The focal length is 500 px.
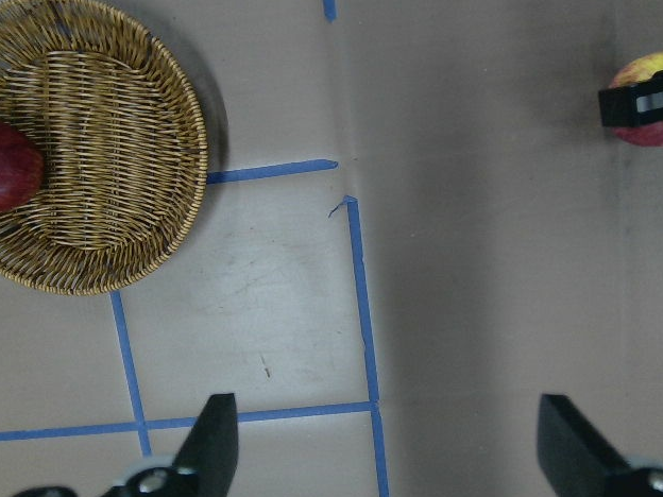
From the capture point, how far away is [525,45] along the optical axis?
16.13 inches

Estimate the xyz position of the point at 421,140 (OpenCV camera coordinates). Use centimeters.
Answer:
(7.8, -9.4, 43.0)

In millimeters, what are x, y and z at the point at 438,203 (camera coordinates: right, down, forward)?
(95, -40, 439)

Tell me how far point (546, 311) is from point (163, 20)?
1.396ft

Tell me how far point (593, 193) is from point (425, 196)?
5.76 inches

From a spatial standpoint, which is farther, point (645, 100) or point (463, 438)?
point (463, 438)

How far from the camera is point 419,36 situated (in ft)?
1.359

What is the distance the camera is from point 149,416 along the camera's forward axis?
0.497 metres

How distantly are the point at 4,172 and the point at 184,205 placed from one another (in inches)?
5.51

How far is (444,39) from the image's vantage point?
1.356 feet

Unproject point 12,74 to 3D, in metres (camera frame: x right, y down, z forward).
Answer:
(-0.277, -0.151, 0.434)

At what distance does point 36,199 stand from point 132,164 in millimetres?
96

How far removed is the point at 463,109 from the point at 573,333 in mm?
229

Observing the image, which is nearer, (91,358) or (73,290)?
(73,290)

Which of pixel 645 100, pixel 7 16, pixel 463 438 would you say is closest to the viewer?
pixel 645 100

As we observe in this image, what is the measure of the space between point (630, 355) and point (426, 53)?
332mm

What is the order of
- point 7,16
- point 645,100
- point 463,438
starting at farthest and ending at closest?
1. point 463,438
2. point 7,16
3. point 645,100

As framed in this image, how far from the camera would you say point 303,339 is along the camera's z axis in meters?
0.471

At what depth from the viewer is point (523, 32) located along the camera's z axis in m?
0.408

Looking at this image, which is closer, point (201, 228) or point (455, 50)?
point (455, 50)

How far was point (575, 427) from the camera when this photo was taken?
0.117 metres

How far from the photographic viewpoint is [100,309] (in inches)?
18.92

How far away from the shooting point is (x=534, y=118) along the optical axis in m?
0.420
